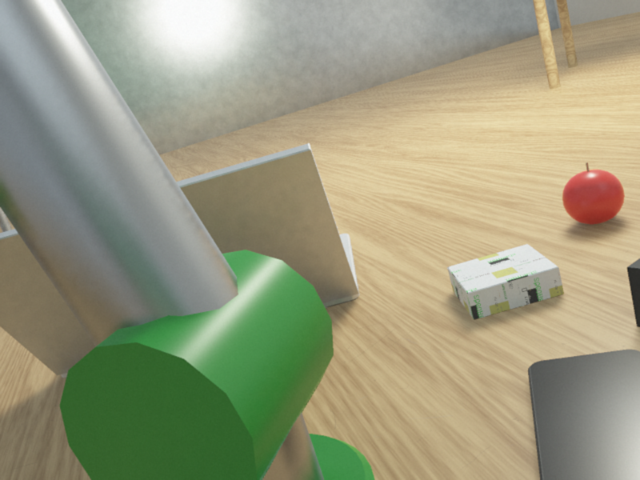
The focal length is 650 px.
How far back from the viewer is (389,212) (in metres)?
0.98

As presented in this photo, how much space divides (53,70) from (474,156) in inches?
39.04

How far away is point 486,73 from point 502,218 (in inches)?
78.21

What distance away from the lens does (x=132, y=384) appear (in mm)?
272

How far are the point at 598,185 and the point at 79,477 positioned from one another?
548 millimetres

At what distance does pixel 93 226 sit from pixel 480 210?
0.65 metres

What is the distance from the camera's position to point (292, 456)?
31.5cm

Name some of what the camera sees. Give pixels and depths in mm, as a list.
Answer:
- box [505,281]: 548 mm

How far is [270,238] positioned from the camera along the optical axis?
23.14 inches

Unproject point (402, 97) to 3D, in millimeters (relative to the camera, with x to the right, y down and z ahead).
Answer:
(341, -588, 2668)

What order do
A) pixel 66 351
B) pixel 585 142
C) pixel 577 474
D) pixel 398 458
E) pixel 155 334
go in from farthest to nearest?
1. pixel 585 142
2. pixel 66 351
3. pixel 398 458
4. pixel 577 474
5. pixel 155 334

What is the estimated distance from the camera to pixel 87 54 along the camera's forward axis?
29.6cm

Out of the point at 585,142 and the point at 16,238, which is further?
the point at 585,142

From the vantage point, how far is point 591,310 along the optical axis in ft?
1.68

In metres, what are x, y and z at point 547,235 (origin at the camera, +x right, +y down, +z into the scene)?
(0.244, -0.005, 0.696)

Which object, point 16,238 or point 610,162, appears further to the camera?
point 610,162

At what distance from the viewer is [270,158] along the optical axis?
521 millimetres

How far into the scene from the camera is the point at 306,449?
32.7 cm
